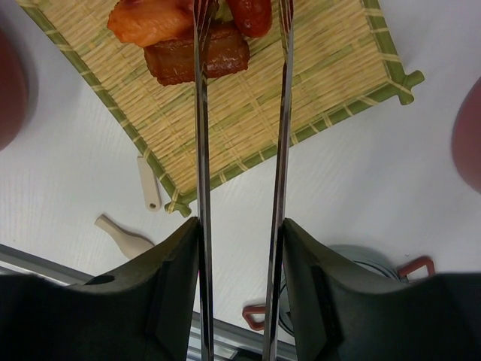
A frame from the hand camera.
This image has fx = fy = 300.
Q1. How far is the red sausage beyond where the jaws currently end, along the gripper axis (centimetres)? Roughly is fine.
A1. 12

Q2. Does the ray from the fingers go within 3 cm of the red sausage? True or false?
A2. False

